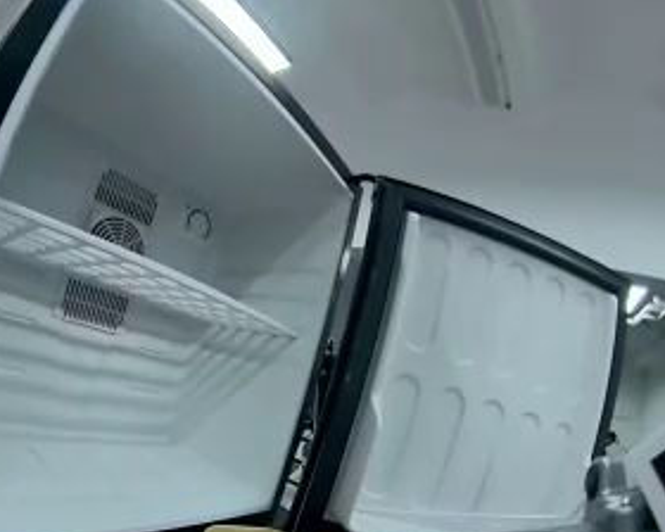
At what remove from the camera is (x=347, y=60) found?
3122mm

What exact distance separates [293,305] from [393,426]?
19.6 cm

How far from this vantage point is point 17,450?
0.229 m

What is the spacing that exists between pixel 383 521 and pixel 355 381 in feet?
0.563

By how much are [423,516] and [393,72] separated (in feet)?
11.156

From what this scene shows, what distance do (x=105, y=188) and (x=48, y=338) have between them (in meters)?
0.203

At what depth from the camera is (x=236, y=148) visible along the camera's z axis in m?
0.425

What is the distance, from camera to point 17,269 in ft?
0.971

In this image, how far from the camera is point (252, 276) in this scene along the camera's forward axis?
518mm

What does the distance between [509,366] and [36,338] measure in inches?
22.97

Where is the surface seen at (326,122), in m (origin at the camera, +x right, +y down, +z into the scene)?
(-0.013, -1.360, 3.547)

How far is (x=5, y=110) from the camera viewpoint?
146 millimetres

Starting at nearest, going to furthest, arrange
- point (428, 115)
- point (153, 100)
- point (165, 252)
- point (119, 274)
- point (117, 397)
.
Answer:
point (119, 274) < point (153, 100) < point (117, 397) < point (165, 252) < point (428, 115)

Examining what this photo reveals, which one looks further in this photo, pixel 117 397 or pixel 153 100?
pixel 117 397

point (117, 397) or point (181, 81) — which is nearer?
point (181, 81)

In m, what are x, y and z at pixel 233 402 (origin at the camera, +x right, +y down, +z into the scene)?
(-0.127, 0.182, 0.446)

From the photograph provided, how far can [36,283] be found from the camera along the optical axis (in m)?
0.315

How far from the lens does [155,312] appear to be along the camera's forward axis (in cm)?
46.0

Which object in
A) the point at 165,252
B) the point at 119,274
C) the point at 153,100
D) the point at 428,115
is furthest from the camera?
the point at 428,115

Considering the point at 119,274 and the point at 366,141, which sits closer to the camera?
the point at 119,274

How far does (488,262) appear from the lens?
1.621 ft

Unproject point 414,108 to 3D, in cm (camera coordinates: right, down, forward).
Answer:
(74.7, -138.0, 332.0)

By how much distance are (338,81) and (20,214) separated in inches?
141.32
